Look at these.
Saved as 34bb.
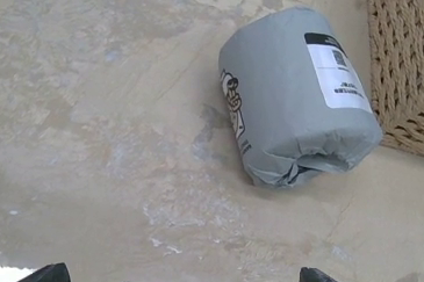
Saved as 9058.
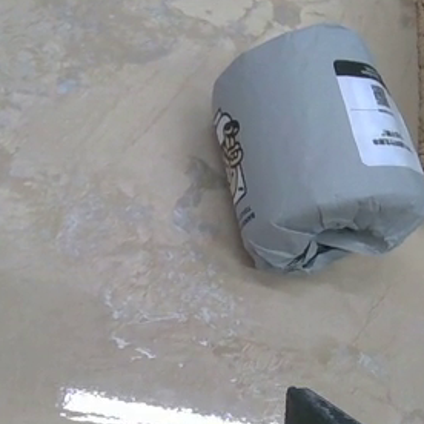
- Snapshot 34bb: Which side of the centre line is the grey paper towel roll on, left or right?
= right
